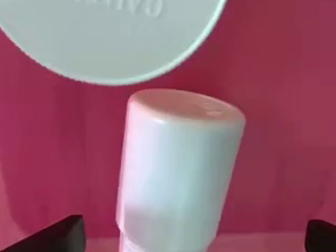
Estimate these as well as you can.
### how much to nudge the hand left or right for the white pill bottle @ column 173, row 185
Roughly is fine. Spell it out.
left by nine millimetres

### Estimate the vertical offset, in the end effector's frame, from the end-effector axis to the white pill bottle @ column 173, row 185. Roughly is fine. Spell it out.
up by sixteen millimetres

